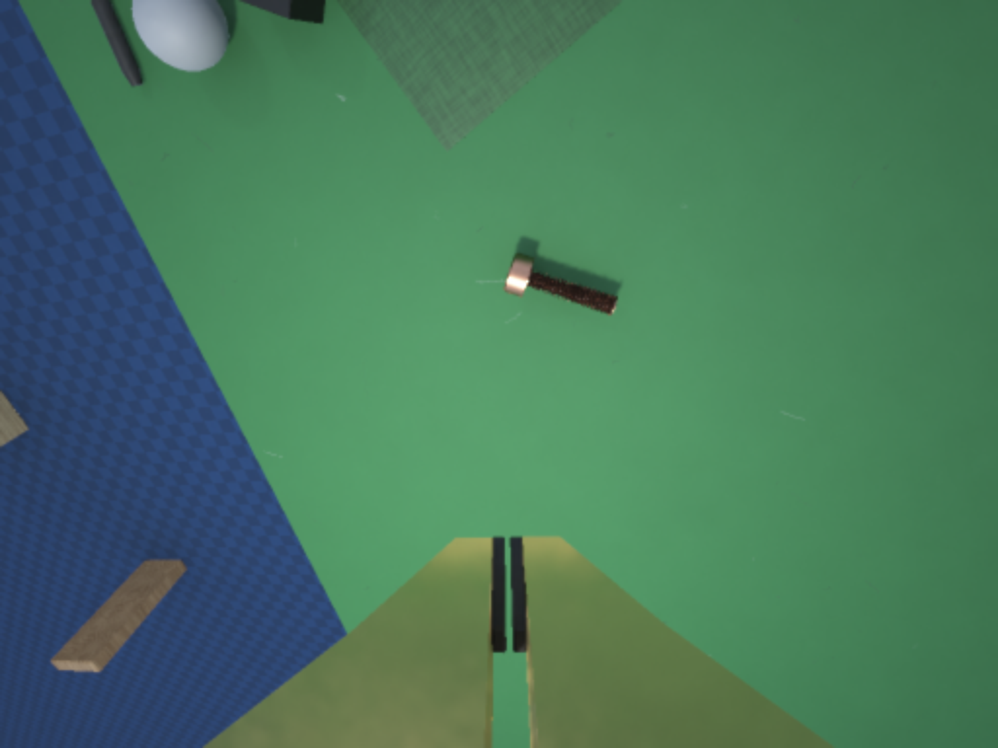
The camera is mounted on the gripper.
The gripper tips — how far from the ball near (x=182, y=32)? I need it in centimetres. approximately 28.0 centimeters
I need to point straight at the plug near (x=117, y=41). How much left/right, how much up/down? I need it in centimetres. left: 20.0 centimeters, up: 11.3 centimeters
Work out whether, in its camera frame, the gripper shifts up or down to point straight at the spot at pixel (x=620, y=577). down
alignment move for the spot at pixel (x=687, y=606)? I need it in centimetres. right: 14.4 centimeters, down: 26.7 centimeters
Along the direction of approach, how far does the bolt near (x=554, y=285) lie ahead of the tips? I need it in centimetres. approximately 21.1 centimeters
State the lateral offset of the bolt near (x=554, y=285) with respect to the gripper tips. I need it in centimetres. right: 2.8 centimeters
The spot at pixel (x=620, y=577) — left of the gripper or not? no
